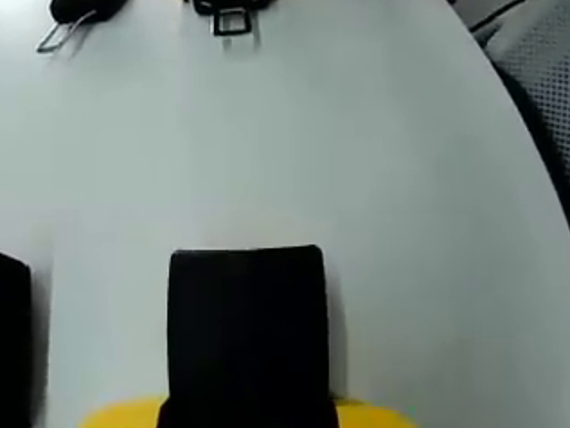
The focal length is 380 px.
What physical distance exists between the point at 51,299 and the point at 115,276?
0.108ft

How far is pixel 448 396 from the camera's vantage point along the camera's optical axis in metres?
0.125

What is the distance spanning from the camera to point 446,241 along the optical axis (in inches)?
5.99

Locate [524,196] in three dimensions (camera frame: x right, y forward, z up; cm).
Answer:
(11.9, 16.2, 0.9)

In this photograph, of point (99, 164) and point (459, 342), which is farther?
point (99, 164)

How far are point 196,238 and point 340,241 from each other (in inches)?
2.29

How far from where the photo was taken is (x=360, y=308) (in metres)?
0.141

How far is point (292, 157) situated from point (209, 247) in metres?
0.054

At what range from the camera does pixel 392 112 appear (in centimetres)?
18.1

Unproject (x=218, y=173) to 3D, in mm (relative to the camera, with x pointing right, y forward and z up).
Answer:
(-29, 165, 18)

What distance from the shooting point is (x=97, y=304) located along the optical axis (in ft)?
0.455

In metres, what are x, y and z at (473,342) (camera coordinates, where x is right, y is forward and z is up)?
(0.077, 0.134, -0.051)

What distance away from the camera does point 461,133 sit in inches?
6.95

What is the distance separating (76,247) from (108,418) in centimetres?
9.0

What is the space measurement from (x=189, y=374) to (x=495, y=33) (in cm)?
26.6

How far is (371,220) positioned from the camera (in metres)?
0.156

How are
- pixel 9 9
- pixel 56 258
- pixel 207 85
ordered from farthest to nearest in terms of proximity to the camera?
pixel 9 9, pixel 207 85, pixel 56 258

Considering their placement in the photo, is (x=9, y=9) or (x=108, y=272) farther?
(x=9, y=9)

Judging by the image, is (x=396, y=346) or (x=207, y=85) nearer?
(x=396, y=346)

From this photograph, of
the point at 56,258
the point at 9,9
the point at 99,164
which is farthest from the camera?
the point at 9,9

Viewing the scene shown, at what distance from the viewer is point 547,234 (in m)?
0.154

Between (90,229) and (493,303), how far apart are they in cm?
17.7

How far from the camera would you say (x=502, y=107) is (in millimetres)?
186
